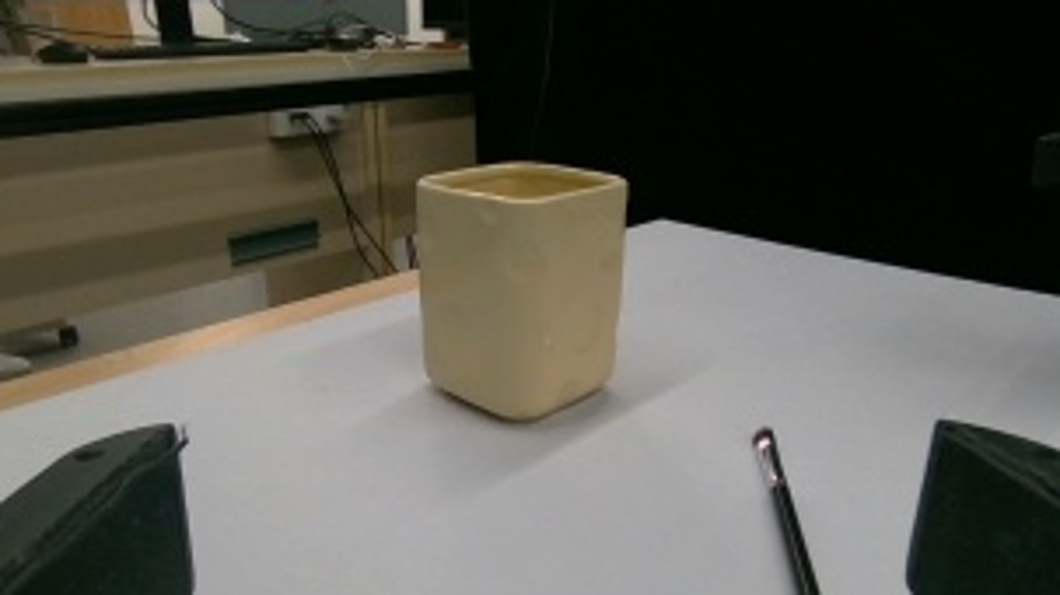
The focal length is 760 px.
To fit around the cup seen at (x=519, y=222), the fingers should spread 9.7 cm.
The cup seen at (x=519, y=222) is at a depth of 32.2 cm.
